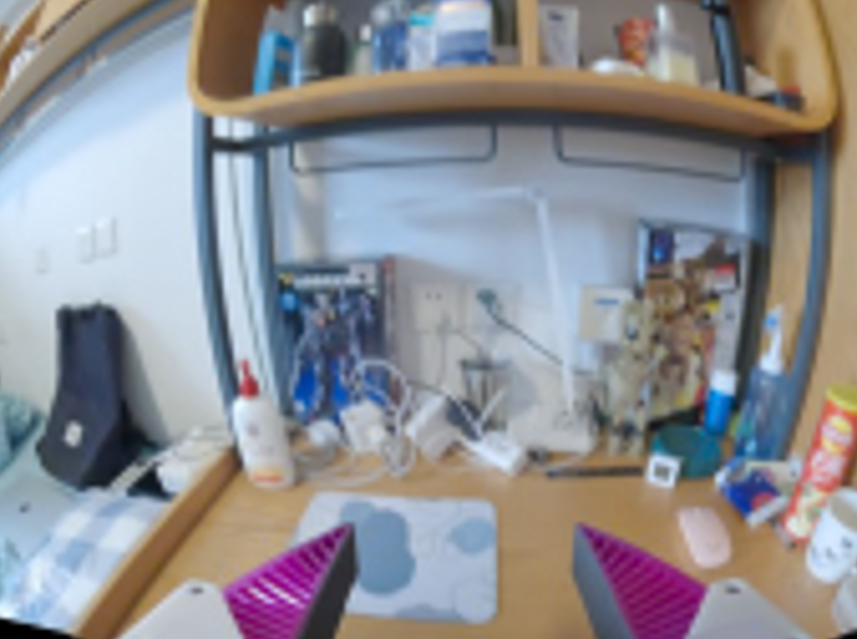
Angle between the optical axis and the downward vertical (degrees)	74°
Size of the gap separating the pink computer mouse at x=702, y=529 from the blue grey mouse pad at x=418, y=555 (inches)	9.5 inches
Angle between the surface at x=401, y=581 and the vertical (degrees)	89°
